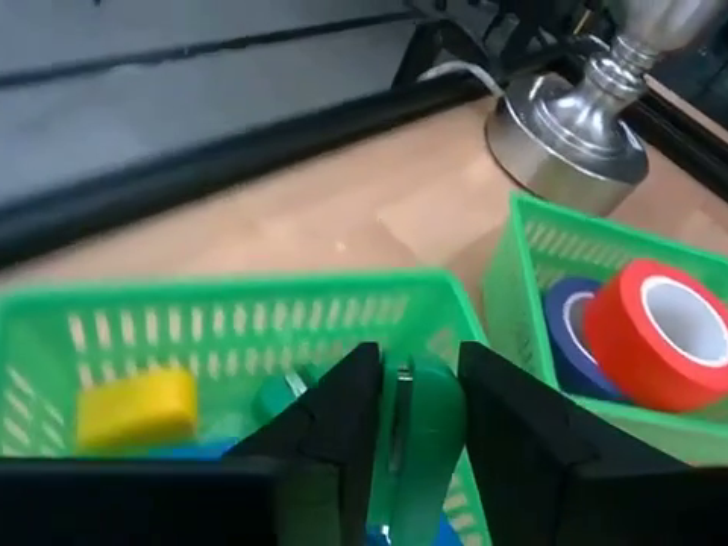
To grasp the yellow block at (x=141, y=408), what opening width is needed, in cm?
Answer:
Around 2.4 centimetres
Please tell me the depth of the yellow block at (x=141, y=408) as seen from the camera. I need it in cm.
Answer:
Around 15.8 centimetres
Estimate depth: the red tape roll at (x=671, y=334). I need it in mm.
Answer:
Around 197 millimetres
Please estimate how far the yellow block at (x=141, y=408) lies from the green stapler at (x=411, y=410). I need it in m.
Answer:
Around 0.108 metres
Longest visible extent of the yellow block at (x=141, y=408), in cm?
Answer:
Around 3.8 centimetres
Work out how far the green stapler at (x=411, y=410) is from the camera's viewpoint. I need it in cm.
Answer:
Around 8.9 centimetres
